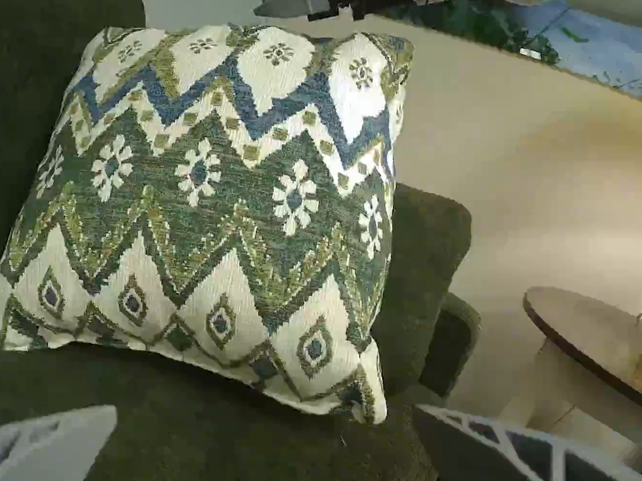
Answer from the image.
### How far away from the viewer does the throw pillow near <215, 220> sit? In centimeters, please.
39.7 cm

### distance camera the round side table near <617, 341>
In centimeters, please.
85.2 cm

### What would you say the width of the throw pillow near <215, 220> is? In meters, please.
0.363 m

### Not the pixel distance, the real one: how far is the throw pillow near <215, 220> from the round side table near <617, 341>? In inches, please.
34.7 in

